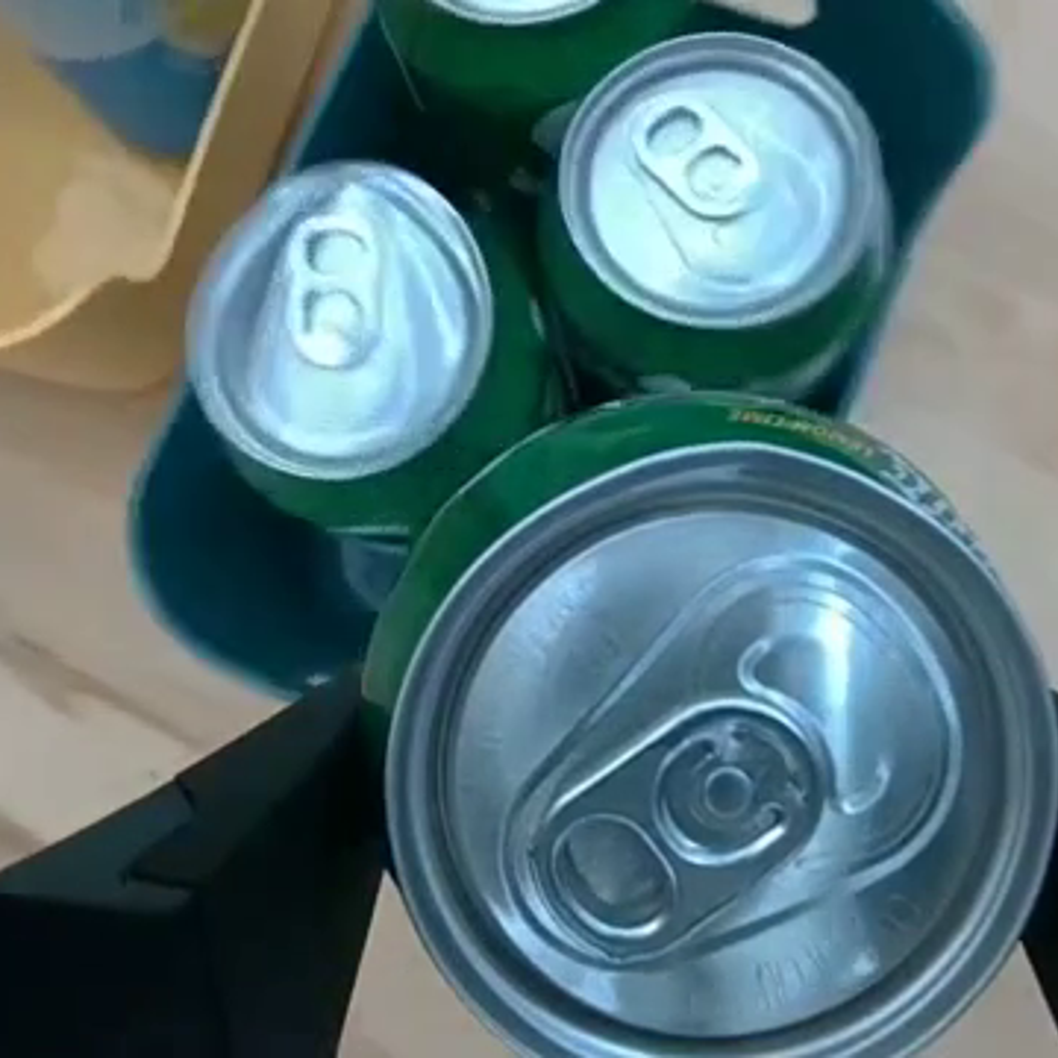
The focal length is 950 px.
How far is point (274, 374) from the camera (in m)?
0.166
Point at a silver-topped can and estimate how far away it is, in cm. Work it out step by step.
Pixel: (703, 665)
Endpoints: (392, 725), (1053, 725)
Apparent size = 1053 - 392 = 661 px
Real size ≈ 5.6 cm
Distance from the camera = focal length * real size / apparent size = 950 * 5.6 / 661 = 8.0 cm
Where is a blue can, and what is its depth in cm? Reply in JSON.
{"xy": [136, 54], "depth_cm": 25.6}
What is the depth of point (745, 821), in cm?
8.2
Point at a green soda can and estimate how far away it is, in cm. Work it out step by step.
Pixel: (718, 210)
Endpoints: (545, 208), (889, 220)
Apparent size = sqrt((889 - 545)^2 + (220 - 208)^2) = 344 px
Real size ≈ 6.2 cm
Distance from the camera = focal length * real size / apparent size = 950 * 6.2 / 344 = 17.1 cm
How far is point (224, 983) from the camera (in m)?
0.064
